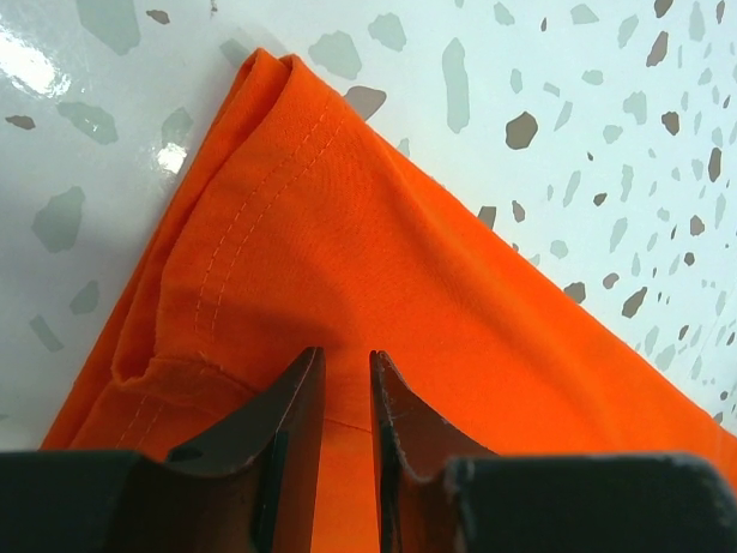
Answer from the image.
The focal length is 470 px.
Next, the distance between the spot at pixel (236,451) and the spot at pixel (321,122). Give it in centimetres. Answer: approx 9.5cm
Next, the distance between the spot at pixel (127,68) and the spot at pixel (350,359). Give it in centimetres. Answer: approx 10.9cm
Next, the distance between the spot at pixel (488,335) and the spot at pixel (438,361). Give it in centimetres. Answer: approx 2.6cm
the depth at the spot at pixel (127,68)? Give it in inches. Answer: Somewhere near 4.6in.
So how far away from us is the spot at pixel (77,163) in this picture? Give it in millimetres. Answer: Approximately 116mm.
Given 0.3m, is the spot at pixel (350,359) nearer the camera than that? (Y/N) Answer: Y
